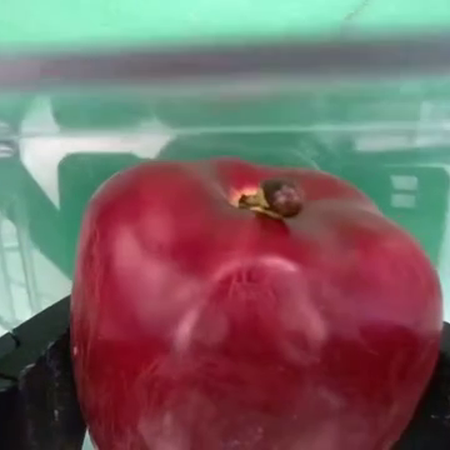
### The red apple located at (255, 311): nearer than 3 cm to the end effector's fingertips? Write 1 for yes and 0 for no.
0

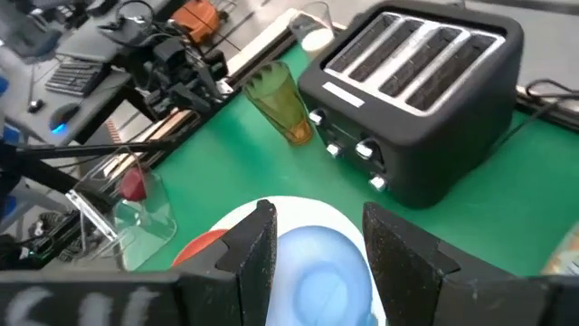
### The bowl located at (316, 271): nearer than 20 cm to the end effector's fingertips? Write 1 for yes and 0 for no.
0

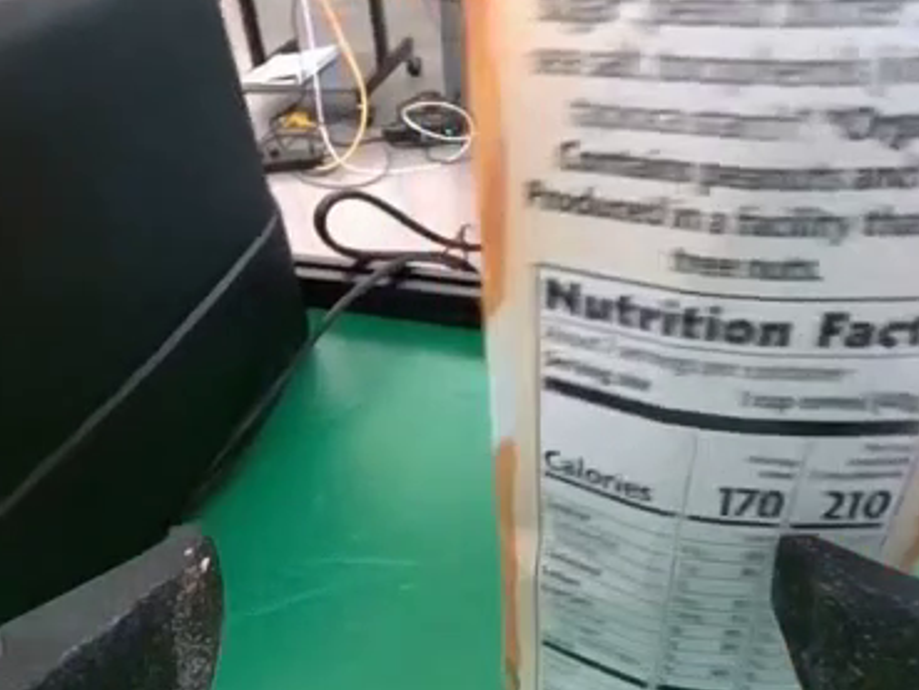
### The cereal box located at (758, 404): nearer than 2 cm to the end effector's fingertips? Write 1 for yes and 0 for no.
0

